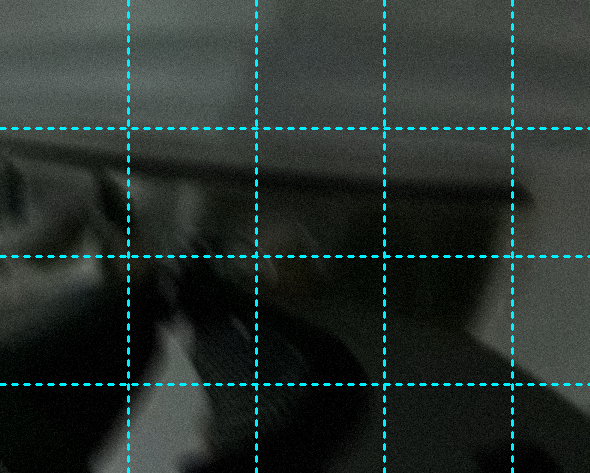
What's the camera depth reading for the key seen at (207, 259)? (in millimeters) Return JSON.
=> {"estimate_mm": 127}
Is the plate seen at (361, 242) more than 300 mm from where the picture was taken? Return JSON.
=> {"estimate": false}
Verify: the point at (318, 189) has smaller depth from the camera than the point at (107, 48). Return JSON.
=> {"estimate": false}
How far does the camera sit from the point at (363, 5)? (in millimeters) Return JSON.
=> {"estimate_mm": 72}
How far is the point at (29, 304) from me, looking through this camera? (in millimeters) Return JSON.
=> {"estimate_mm": 66}
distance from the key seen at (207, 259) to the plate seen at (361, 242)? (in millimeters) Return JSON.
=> {"estimate_mm": 59}
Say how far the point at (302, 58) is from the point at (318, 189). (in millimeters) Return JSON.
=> {"estimate_mm": 54}
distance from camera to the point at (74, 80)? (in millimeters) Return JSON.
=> {"estimate_mm": 76}
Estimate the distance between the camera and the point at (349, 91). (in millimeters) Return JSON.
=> {"estimate_mm": 83}
